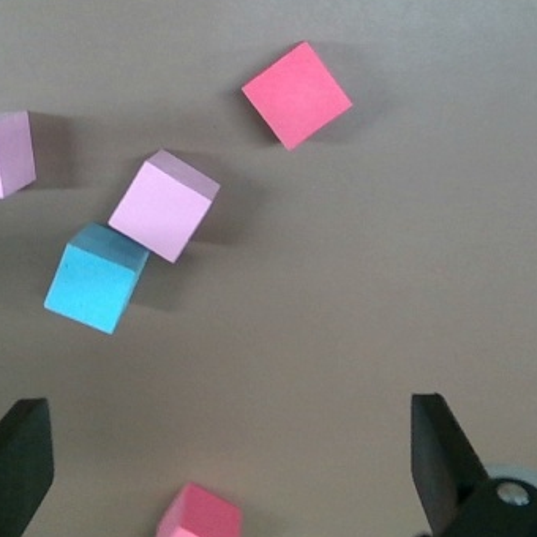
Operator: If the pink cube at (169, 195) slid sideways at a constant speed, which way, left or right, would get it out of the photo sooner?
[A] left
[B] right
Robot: A
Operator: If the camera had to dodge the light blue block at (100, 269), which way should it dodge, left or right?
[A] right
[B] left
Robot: A
